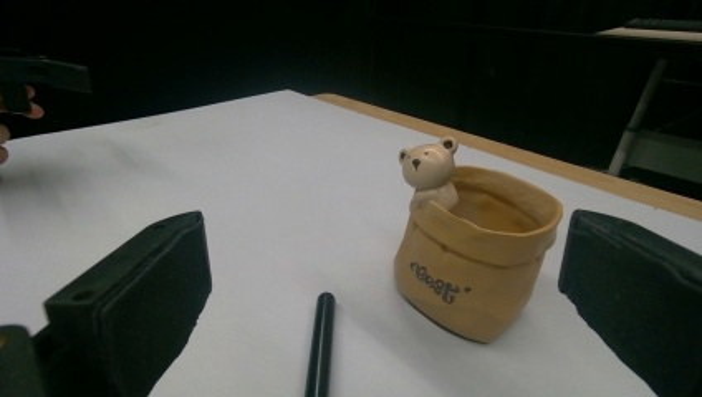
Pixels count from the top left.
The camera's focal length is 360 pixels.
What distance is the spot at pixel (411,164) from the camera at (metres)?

Depth: 0.189 metres.

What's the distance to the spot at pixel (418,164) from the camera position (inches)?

That's 7.3 inches.

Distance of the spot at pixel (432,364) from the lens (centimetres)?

The camera is 19.4 centimetres from the spot at pixel (432,364).

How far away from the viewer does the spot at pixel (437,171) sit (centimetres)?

18.3 centimetres.

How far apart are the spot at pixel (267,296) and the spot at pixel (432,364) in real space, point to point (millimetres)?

Straight line: 109 millimetres.

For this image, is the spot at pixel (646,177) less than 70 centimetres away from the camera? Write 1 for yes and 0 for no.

0

